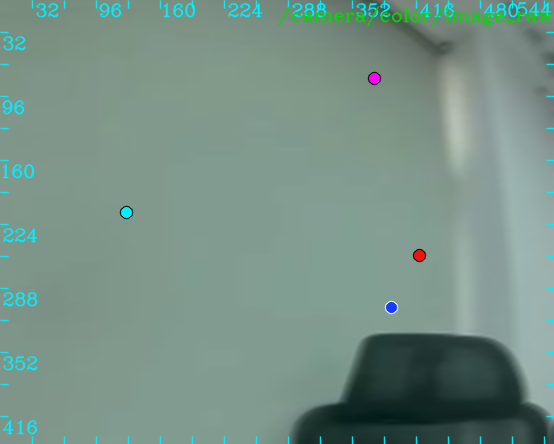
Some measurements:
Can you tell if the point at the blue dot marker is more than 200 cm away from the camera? no
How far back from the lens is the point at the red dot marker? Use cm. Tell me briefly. Looks like 106.4 cm.
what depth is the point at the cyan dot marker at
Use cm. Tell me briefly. Maybe 73.3 cm.
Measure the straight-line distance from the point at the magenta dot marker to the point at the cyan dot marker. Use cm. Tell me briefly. They're about 99.9 cm apart.
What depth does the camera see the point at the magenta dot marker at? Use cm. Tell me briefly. Looks like 123.5 cm.
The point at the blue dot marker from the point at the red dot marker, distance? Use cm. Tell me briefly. Somewhere around 24.3 cm.
